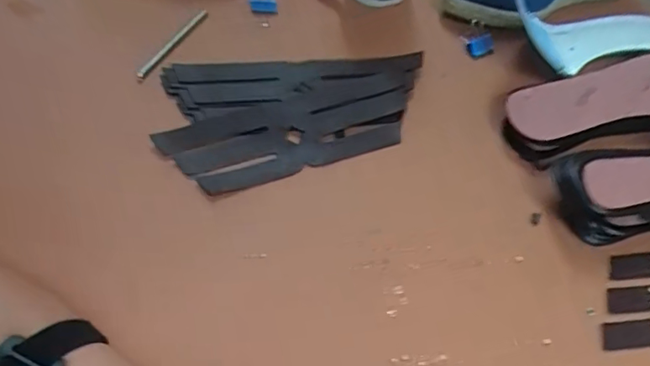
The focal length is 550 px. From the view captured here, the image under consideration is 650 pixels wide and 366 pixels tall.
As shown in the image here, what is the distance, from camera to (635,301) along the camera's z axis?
0.401 meters

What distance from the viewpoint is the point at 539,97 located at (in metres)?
0.465

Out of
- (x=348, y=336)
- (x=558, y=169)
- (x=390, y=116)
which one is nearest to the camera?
(x=348, y=336)

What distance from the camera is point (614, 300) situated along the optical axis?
401 millimetres

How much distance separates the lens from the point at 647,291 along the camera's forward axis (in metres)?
0.405

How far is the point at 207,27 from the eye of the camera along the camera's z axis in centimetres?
52.5

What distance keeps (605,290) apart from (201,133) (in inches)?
12.99

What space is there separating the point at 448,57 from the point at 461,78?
0.030m

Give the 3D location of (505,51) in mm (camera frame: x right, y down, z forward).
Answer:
(167, -121, 509)

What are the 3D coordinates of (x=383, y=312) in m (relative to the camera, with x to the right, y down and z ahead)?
(0.041, 0.090, 0.384)

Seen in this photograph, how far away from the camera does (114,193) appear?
44.3 centimetres

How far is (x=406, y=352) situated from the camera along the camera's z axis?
37.1 cm

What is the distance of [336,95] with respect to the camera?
0.473 meters

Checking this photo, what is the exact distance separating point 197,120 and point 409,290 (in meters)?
0.218

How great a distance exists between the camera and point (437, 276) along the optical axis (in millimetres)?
399

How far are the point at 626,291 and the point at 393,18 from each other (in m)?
0.322

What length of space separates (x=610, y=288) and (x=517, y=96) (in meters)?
0.169

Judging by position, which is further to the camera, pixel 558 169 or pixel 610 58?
pixel 610 58

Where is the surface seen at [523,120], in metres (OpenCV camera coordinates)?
(0.165, -0.052, 0.459)

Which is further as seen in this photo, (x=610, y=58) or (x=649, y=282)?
(x=610, y=58)

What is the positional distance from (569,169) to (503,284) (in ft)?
0.328

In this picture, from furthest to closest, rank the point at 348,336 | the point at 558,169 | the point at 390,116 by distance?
the point at 390,116, the point at 558,169, the point at 348,336

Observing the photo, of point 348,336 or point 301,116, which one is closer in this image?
point 348,336
